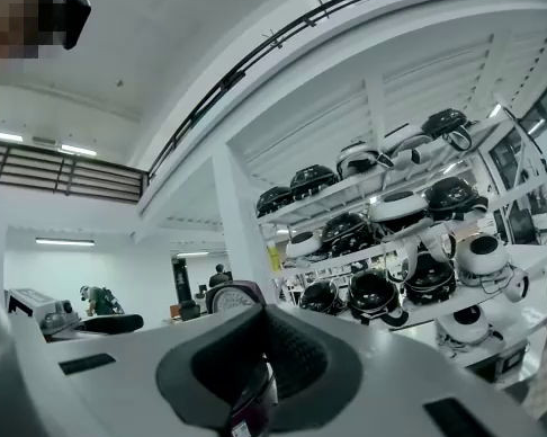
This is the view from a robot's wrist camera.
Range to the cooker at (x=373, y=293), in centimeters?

95.1

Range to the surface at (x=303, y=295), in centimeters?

130.8

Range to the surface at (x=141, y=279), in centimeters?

343.1

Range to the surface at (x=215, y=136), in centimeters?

158.3

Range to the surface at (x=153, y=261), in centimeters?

387.7

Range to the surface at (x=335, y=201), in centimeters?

139.9

